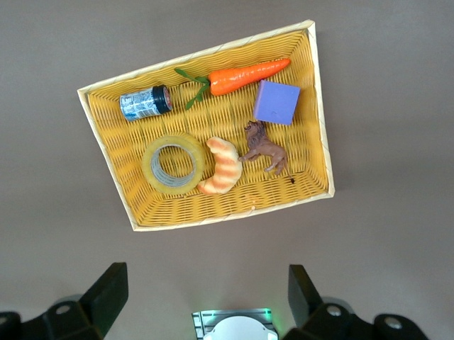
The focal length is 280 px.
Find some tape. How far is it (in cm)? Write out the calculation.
Pixel: (166, 183)
Edges: (142, 163), (204, 163)
Apparent span = 204 - 142 = 62 px
Physical span ≈ 11.2 cm
Depth = focal length * physical span / apparent span = 280 * 11.2 / 62 = 50.6 cm
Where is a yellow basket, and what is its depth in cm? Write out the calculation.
Pixel: (260, 191)
Edges: (109, 167), (322, 107)
Apparent span = sqrt((322 - 109)^2 + (167 - 107)^2) = 221 px
Physical span ≈ 38.0 cm
Depth = focal length * physical span / apparent span = 280 * 38.0 / 221 = 48.1 cm
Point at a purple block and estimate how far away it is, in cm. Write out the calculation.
Pixel: (277, 99)
Edges: (256, 99), (295, 106)
Apparent span = sqrt((295 - 256)^2 + (106 - 99)^2) = 40 px
Physical span ≈ 6.4 cm
Depth = focal length * physical span / apparent span = 280 * 6.4 / 40 = 44.8 cm
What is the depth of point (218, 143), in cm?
50.3
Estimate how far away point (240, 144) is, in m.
0.524
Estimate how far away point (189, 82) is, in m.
0.494
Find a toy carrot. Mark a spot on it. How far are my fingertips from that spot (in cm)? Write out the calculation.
Where the fingertips would meet: at (210, 270), depth ≈ 16.4 cm
Toy carrot: at (223, 81), depth ≈ 45.6 cm
Forward = object depth - fingertip depth = 45.6 - 16.4 = 29.2 cm
Right of the fingertips ≈ 0.1 cm
Down from the fingertips ≈ -20.8 cm
Total distance = sqrt(forward^2 + right^2 + down^2) = sqrt(29.2^2 + 0.1^2 + (-20.8)^2) = 35.9 cm
